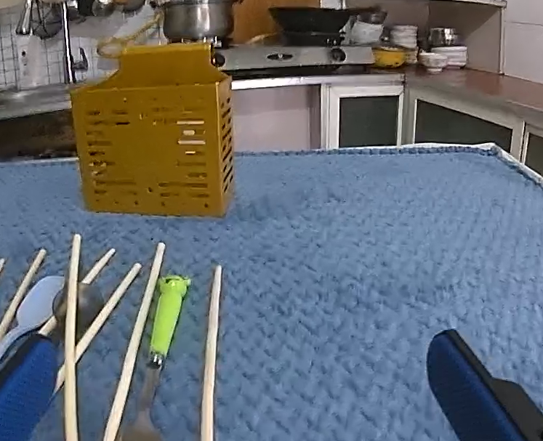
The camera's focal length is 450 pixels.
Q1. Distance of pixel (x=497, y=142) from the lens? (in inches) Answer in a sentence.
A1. The z-distance from the camera to pixel (x=497, y=142) is 44.6 inches.

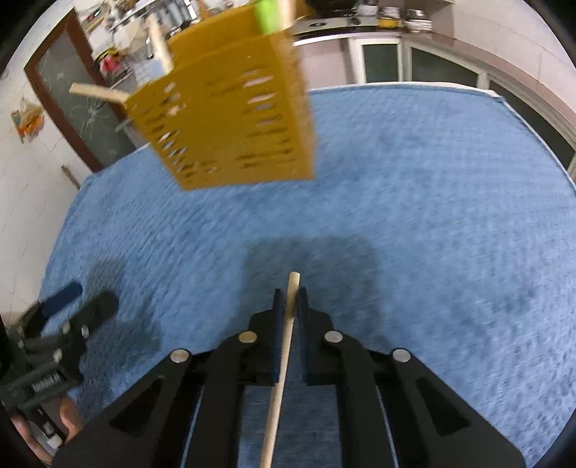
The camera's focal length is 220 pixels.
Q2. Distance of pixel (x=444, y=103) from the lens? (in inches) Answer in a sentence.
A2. The z-distance from the camera to pixel (x=444, y=103) is 9.0 inches.

